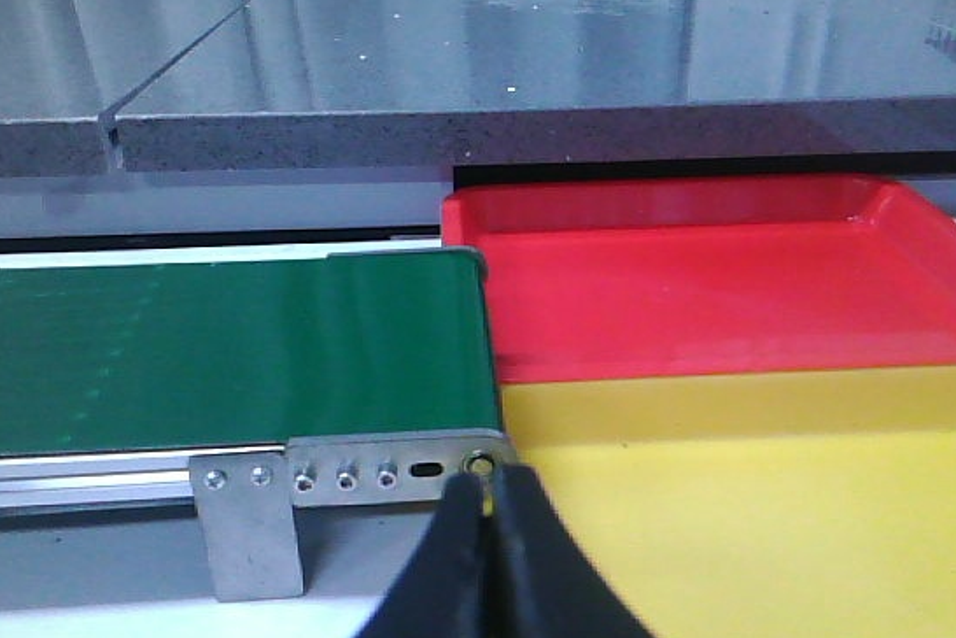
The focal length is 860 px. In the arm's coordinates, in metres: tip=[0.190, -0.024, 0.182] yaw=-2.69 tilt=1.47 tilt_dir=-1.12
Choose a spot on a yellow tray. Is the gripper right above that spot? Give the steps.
Yellow tray: at (829, 537)
Going straight down, the gripper lands: below the image
Error right in the image ~ 0.131 m
Error up in the image ~ 0.183 m
Image right, in the arm's axes = (cos(yaw), sin(yaw)) = (cos(-2.69), sin(-2.69)) = (-0.900, -0.436)
Image up, in the arm's axes = (-sin(yaw), cos(yaw)) = (0.436, -0.900)
Move = error right * image right + error up * image up = 0.131 * (-0.900, -0.436) + 0.183 * (0.436, -0.900) = (-0.038, -0.222) m
Target = tip + move = (0.190, -0.024) + (-0.038, -0.222) = (0.152, -0.246) m
Length of the move = sqrt((-0.038)**2 + (-0.222)**2) = 0.225 m
Lined up (within 0.02 m)? 0.225 >= 0.02, so no
